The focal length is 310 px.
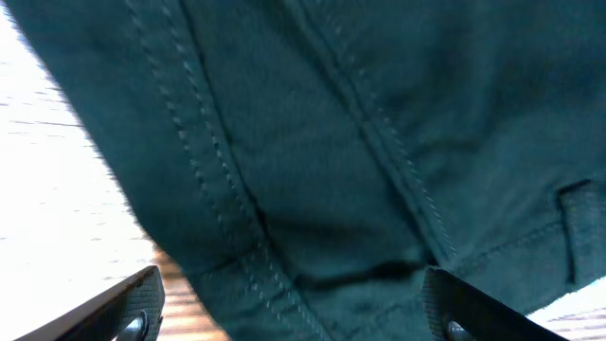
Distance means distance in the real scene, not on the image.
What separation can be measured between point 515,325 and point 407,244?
4.4 cm

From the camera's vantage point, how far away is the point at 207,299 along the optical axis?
92 mm

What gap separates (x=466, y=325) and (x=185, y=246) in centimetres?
7.6

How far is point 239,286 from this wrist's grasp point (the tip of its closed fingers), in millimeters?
18

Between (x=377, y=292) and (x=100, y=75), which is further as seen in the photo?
(x=377, y=292)

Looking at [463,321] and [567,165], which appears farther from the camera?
[567,165]

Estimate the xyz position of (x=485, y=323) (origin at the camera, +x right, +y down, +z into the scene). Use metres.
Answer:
(0.040, 0.033, 0.066)

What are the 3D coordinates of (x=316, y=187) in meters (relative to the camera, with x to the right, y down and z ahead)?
(0.005, 0.005, 0.089)

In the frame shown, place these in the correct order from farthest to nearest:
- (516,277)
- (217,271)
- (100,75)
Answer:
(516,277) > (217,271) > (100,75)

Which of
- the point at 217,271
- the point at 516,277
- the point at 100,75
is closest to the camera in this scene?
the point at 100,75

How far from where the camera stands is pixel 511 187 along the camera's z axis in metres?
0.104

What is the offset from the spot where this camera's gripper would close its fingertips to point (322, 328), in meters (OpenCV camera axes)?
(0.008, 0.020, 0.010)

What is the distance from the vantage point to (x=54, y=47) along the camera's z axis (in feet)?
0.216

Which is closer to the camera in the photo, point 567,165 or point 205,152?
point 205,152

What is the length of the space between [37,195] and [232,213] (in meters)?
0.051

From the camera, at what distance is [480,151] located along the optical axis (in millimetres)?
97

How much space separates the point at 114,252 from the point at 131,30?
62 mm

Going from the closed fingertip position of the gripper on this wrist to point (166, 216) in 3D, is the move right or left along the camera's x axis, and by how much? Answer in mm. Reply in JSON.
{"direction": "left", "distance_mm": 37}

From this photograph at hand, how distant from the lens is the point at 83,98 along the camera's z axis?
7.1 cm

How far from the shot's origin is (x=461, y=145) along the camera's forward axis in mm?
94

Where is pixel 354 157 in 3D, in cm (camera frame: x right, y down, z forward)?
(1.6, -0.3, 8.9)

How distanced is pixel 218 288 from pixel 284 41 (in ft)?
0.236

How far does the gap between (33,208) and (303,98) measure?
7.8 centimetres

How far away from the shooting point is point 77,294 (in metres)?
0.094

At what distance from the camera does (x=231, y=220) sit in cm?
8.6

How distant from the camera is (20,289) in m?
0.091

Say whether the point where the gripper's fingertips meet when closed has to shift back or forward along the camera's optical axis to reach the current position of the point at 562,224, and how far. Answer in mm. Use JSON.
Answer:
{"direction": "forward", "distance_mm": 19}
